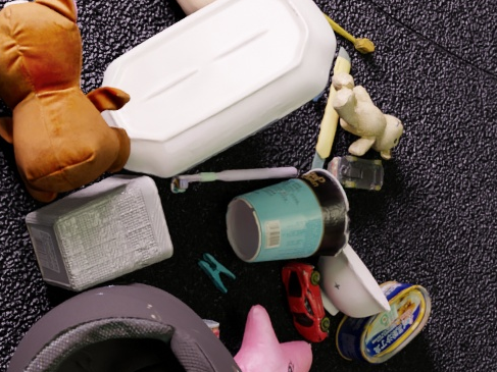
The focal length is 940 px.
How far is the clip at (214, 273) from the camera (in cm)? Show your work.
Endpoints: (197, 264), (228, 290)
True size: about 4.7 cm
Apparent size = sqrt((228 - 197)^2 + (290 - 264)^2) = 40 px
Depth = focal length * true size / apparent size = 940 * 4.7 / 40 = 110.5 cm
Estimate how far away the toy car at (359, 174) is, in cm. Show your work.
Endpoints: (327, 168), (384, 175)
True size: about 7.6 cm
Apparent size = sqrt((384 - 327)^2 + (175 - 168)^2) = 57 px
Depth = focal length * true size / apparent size = 940 * 7.6 / 57 = 125.3 cm
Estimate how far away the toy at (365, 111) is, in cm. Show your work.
Endpoints: (332, 78), (399, 140)
True size: about 11.8 cm
Apparent size = sqrt((399 - 332)^2 + (140 - 78)^2) = 91 px
Depth = focal length * true size / apparent size = 940 * 11.8 / 91 = 121.9 cm
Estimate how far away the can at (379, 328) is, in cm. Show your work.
Endpoints: (344, 358), (425, 288)
True size: about 14.4 cm
Apparent size = sqrt((425 - 344)^2 + (358 - 288)^2) = 107 px
Depth = focal length * true size / apparent size = 940 * 14.4 / 107 = 126.5 cm
